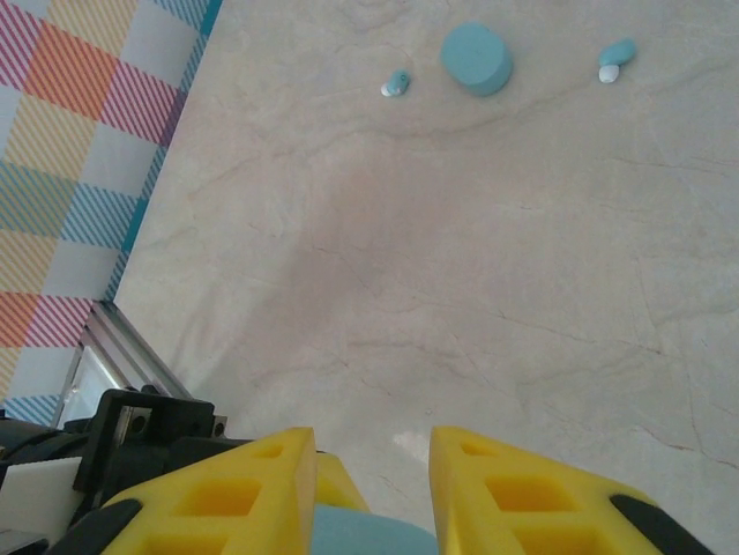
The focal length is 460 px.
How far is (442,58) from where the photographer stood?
357 millimetres

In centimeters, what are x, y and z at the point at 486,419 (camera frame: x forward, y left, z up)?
(32.4, -8.8, -10.0)

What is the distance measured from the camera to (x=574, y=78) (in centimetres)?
31.9

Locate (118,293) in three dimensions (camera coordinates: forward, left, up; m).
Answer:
(0.667, 0.363, -0.021)

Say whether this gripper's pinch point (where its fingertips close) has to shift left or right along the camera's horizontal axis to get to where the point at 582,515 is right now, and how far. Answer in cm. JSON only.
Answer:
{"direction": "right", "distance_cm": 2.7}

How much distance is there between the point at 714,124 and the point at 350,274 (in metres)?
0.28

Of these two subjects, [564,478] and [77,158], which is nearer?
[564,478]

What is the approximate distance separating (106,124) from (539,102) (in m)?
0.57

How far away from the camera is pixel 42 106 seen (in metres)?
0.56

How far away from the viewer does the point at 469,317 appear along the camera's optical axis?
1.123 feet

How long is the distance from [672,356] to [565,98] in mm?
187

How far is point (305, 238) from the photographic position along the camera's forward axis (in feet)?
1.49

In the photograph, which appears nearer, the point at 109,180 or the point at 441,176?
the point at 441,176

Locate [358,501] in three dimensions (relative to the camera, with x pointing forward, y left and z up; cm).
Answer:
(14.5, 0.2, -7.1)

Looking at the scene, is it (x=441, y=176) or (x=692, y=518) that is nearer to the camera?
(x=692, y=518)

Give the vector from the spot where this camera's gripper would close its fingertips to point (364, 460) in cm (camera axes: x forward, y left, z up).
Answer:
(28.6, 0.1, -11.7)

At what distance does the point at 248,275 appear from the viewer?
1.634 feet

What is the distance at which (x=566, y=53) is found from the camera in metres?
0.32

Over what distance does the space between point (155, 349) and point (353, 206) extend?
34.9cm

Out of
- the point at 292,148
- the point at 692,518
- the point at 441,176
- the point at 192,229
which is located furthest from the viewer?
the point at 192,229

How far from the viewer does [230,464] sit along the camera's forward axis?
0.07m

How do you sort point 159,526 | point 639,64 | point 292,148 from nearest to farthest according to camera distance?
point 159,526
point 639,64
point 292,148

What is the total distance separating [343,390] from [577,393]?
193 mm

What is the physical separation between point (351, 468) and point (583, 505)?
353mm

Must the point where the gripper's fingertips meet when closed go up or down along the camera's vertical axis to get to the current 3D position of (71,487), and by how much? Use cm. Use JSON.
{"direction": "down", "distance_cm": 3.5}

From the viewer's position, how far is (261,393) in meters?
0.46

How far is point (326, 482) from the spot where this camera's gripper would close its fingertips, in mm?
59
